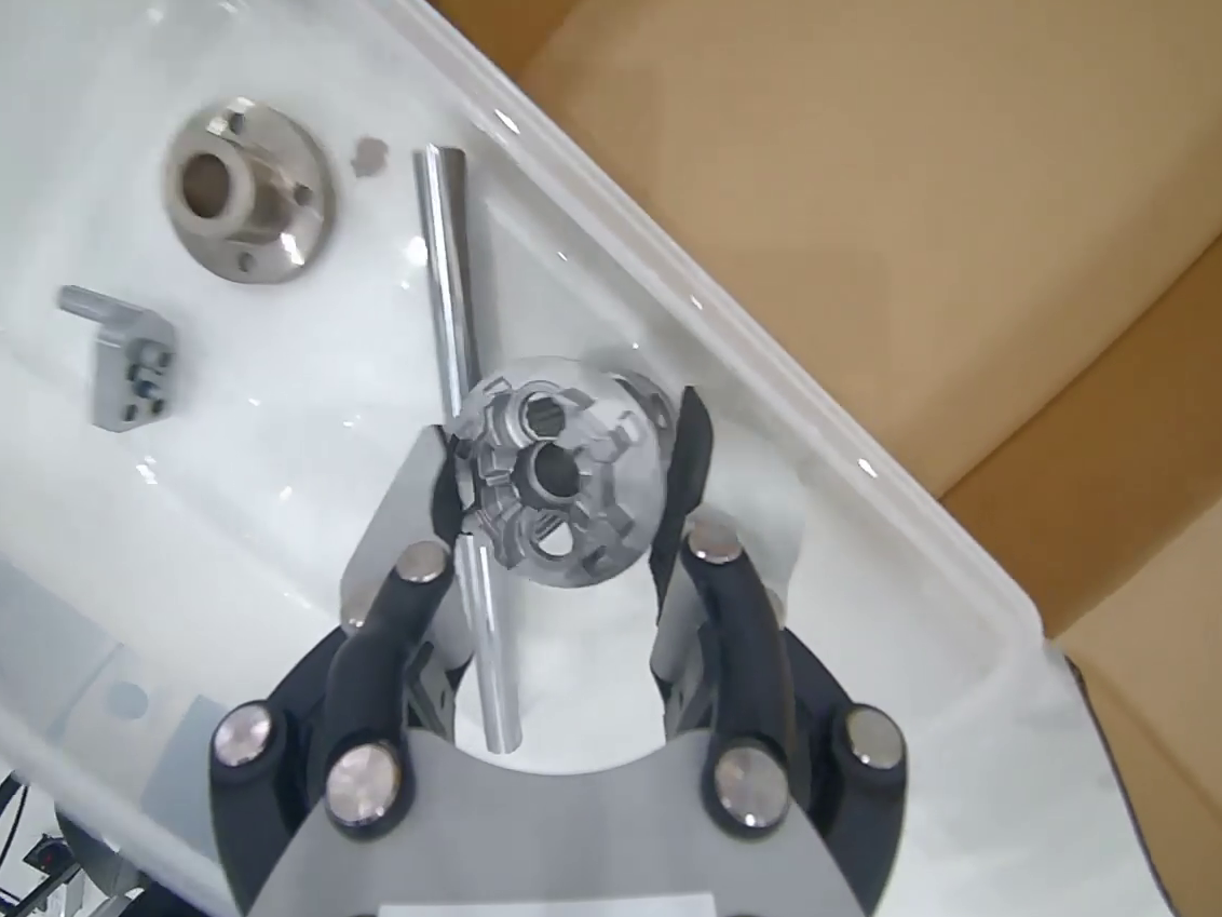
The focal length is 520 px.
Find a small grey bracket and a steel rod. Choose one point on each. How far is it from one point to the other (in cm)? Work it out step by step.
Small grey bracket: pixel (127, 360), depth ≈ 17.0 cm
Steel rod: pixel (445, 269), depth ≈ 16.3 cm
Gap in the image plane ≈ 11.5 cm
Depth gap = 17.0 - 16.3 = 0.7 cm
Total distance = √(gap in the image plane² + depth gap²) = √(11.5² + 0.7²) = 11.5 cm
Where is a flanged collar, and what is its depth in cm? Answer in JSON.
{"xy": [245, 196], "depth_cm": 15.1}
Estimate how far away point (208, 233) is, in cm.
15.2
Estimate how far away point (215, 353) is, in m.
0.189
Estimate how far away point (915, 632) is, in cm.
21.4
